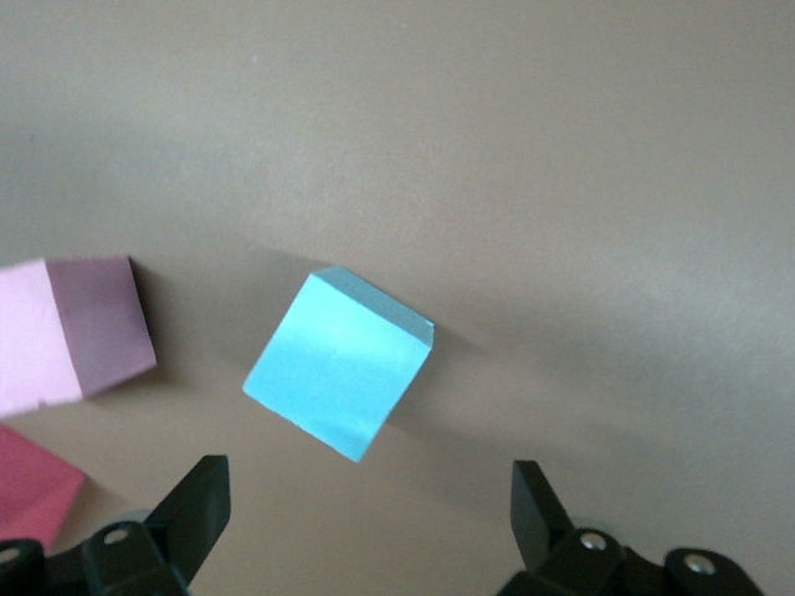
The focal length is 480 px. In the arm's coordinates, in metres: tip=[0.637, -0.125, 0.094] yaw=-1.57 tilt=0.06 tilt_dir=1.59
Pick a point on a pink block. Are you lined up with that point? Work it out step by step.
Pink block: pixel (62, 330)
Spot straight below the gripper: (393, 401)
Offset right in the image: about -0.140 m
Offset up in the image: about 0.049 m
Image right, in the arm's axes = (cos(yaw), sin(yaw)) = (cos(-1.57), sin(-1.57)) = (0.001, -1.000)
Image up, in the arm's axes = (-sin(yaw), cos(yaw)) = (1.000, 0.001)
Move = offset right * image right + offset up * image up = -0.140 * (0.001, -1.000) + 0.049 * (1.000, 0.001) = (0.049, 0.140) m
Goal = tip + move = (0.637, -0.125) + (0.049, 0.140) = (0.686, 0.015) m
Distance to move = sqrt(0.049^2 + 0.140^2) = 0.148 m
Lined up (within 0.02 m)? 0.148 >= 0.02, so no
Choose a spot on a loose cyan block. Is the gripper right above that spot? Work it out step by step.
Loose cyan block: pixel (338, 364)
Spot straight below the gripper: (393, 401)
Offset right in the image: about -0.018 m
Offset up in the image: about 0.033 m
Image right, in the arm's axes = (cos(yaw), sin(yaw)) = (cos(-1.57), sin(-1.57)) = (0.001, -1.000)
Image up, in the arm's axes = (-sin(yaw), cos(yaw)) = (1.000, 0.001)
Move = offset right * image right + offset up * image up = -0.018 * (0.001, -1.000) + 0.033 * (1.000, 0.001) = (0.033, 0.018) m
Goal = tip + move = (0.637, -0.125) + (0.033, 0.018) = (0.670, -0.107) m
Distance to move = sqrt(0.033^2 + 0.018^2) = 0.038 m
Lined up (within 0.02 m)? 0.038 >= 0.02, so no
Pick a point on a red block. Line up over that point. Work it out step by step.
Red block: pixel (32, 484)
Spot straight below the gripper: (393, 401)
Offset right in the image: about -0.194 m
Offset up in the image: about -0.040 m
Image right, in the arm's axes = (cos(yaw), sin(yaw)) = (cos(-1.57), sin(-1.57)) = (0.001, -1.000)
Image up, in the arm's axes = (-sin(yaw), cos(yaw)) = (1.000, 0.001)
Move = offset right * image right + offset up * image up = -0.194 * (0.001, -1.000) + (-0.040) * (1.000, 0.001) = (-0.040, 0.194) m
Goal = tip + move = (0.637, -0.125) + (-0.040, 0.194) = (0.597, 0.069) m
Distance to move = sqrt((-0.040)^2 + 0.194^2) = 0.198 m
Lined up already (within 0.02 m)? 0.198 >= 0.02, so no
